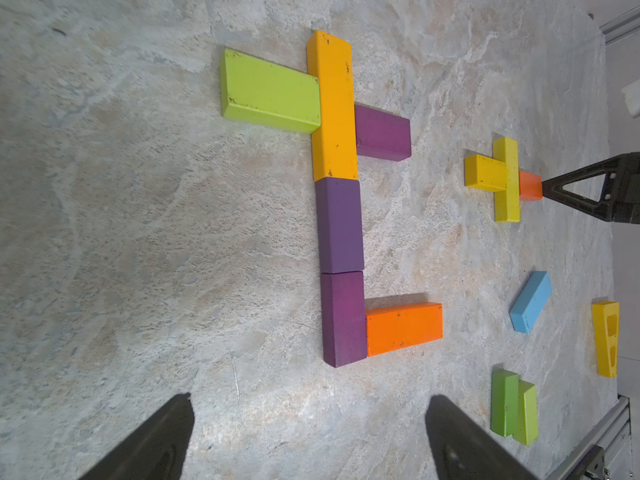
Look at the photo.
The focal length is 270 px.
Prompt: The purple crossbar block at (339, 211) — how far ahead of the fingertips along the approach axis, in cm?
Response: The fingertips would come level with the purple crossbar block at (339, 211) after a forward move of 10.9 cm.

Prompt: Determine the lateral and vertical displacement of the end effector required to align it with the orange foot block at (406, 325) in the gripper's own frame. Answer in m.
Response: To line the gripper up with the orange foot block at (406, 325) in its own frame, it should move 0.073 m right and 0.054 m down.

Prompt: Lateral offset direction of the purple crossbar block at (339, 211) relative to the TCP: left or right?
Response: Relative to the end effector, the purple crossbar block at (339, 211) falls on the right.

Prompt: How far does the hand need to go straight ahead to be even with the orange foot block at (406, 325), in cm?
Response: The approach-axis offset between the TCP and the orange foot block at (406, 325) is 9.9 cm.

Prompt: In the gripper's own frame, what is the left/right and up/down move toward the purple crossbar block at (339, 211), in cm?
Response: The alignment correction needed for the purple crossbar block at (339, 211) in the tool frame is 1.8 cm right and 3.0 cm up.

